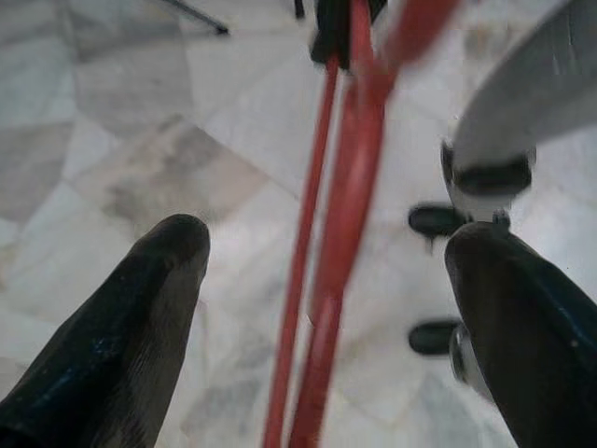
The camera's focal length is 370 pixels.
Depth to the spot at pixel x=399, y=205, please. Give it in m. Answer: Around 0.717 m.
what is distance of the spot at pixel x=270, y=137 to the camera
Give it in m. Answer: Close to 0.801 m.
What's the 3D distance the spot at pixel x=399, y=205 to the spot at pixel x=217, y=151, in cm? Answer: They're about 40.5 cm apart.
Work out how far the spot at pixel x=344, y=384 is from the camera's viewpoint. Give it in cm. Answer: Somewhere near 66.6 cm.
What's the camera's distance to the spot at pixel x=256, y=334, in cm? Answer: I'd estimate 71.4 cm.
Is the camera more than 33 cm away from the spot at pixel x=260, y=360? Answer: yes
